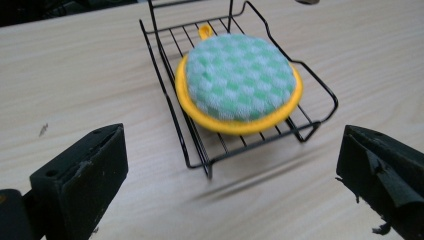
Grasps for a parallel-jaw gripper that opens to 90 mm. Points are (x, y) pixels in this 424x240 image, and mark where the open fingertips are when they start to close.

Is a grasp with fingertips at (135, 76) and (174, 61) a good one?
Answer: Yes

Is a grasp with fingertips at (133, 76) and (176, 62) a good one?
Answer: Yes

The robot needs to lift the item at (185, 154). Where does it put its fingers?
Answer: [[149, 84], [169, 80]]

